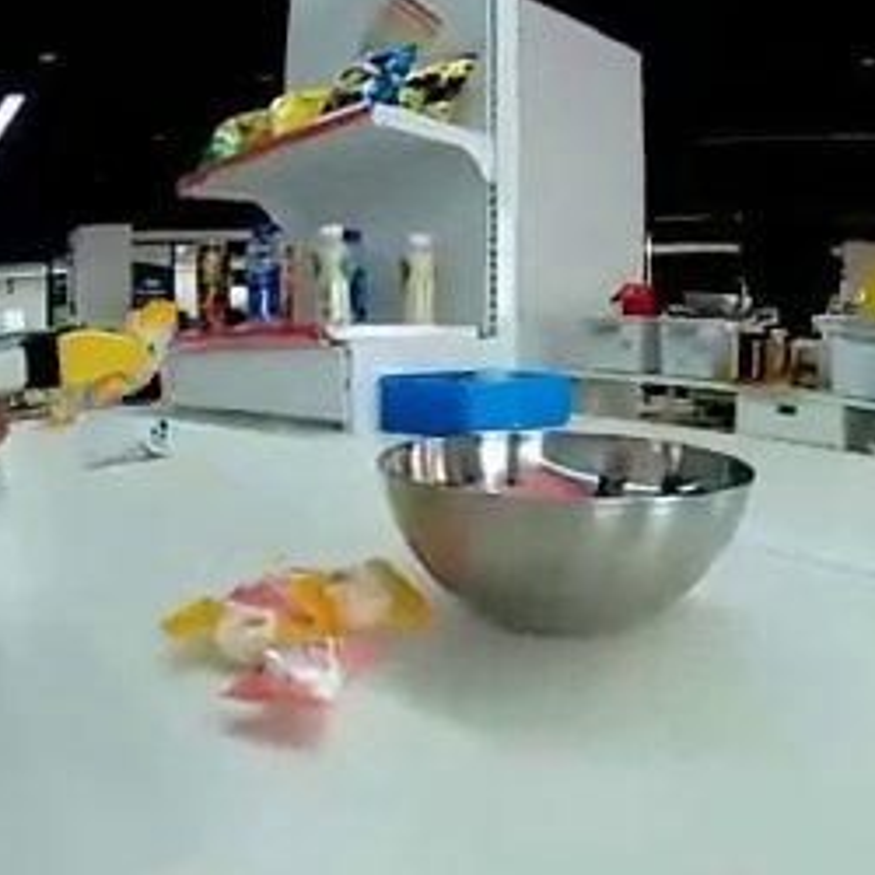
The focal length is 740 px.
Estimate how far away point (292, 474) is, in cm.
82.0
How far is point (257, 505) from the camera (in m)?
0.676
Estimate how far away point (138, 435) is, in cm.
119.2
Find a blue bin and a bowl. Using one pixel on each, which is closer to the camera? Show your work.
Blue bin: pixel (425, 404), depth: about 108.4 cm
Bowl: pixel (558, 530), depth: about 30.6 cm
Depths: 30.6 < 108.4
Answer: bowl
